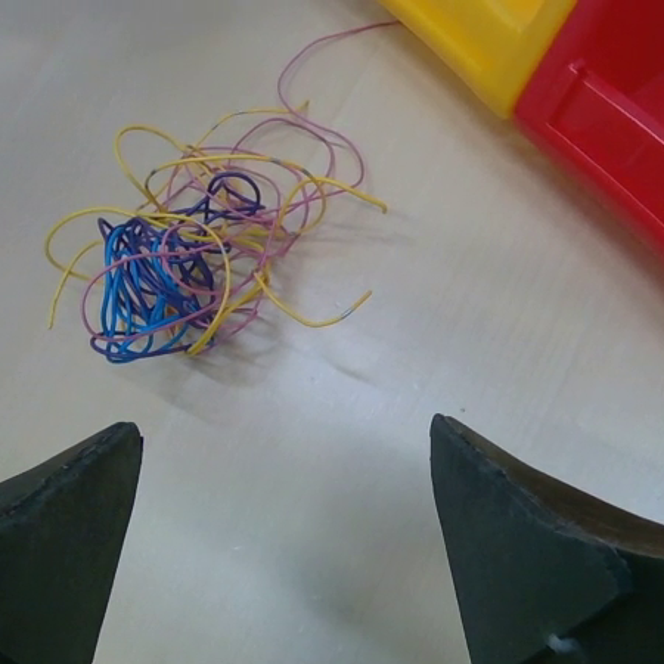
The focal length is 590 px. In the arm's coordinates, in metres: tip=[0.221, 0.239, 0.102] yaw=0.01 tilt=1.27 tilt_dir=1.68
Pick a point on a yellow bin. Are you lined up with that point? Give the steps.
Yellow bin: at (493, 40)
Spot straight below the gripper: (358, 483)
Gap right in the picture ~ 0.068 m
Gap up in the picture ~ 0.146 m
Picture right, in the arm's axes = (cos(yaw), sin(yaw)) = (cos(0.01), sin(0.01)) = (1.000, 0.010)
Picture up, in the arm's axes = (-sin(yaw), cos(yaw)) = (-0.010, 1.000)
Move = gap right * picture right + gap up * picture up = 0.068 * (1.000, 0.010) + 0.146 * (-0.010, 1.000) = (0.067, 0.147) m
Goal = tip + move = (0.221, 0.239) + (0.067, 0.147) = (0.288, 0.386) m
Distance to move = sqrt(0.067**2 + 0.147**2) = 0.162 m
Lined up (within 0.02 m)? 0.162 >= 0.02, so no
